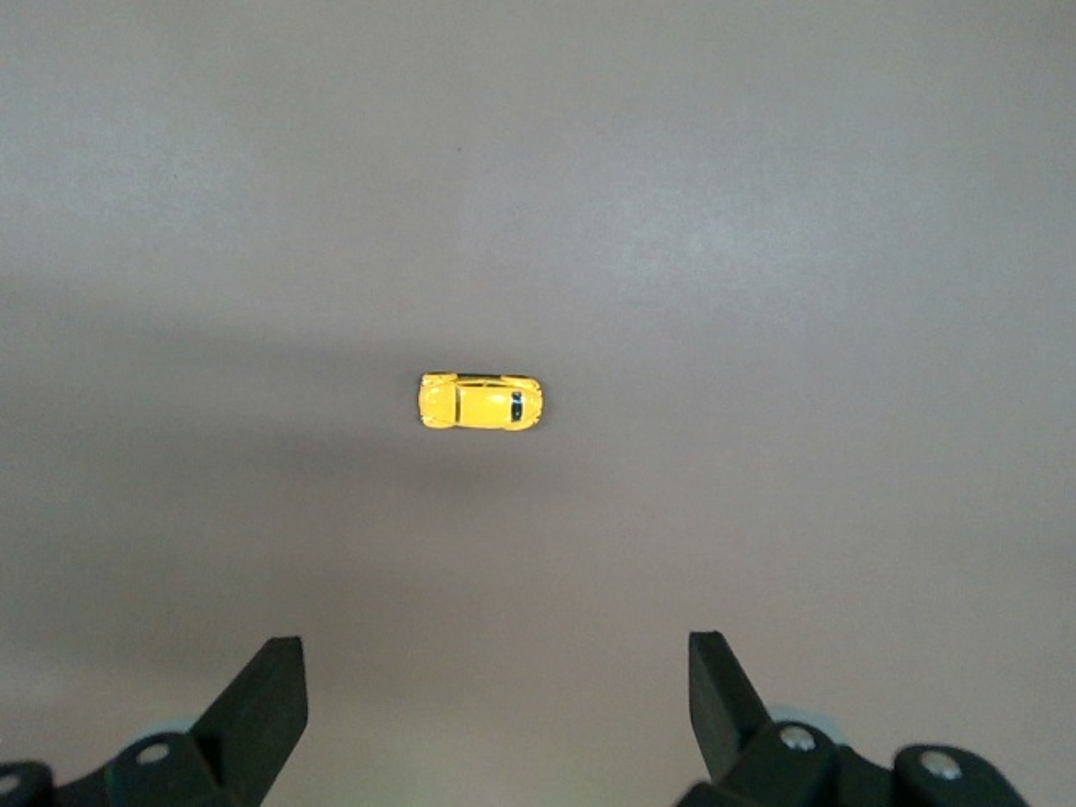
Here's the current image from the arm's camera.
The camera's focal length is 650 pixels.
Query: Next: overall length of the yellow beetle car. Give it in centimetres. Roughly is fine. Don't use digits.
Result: Ten centimetres.
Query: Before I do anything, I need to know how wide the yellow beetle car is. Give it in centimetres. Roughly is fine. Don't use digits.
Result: Four centimetres.
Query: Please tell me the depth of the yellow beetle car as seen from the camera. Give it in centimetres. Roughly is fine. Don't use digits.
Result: Fifty-three centimetres.
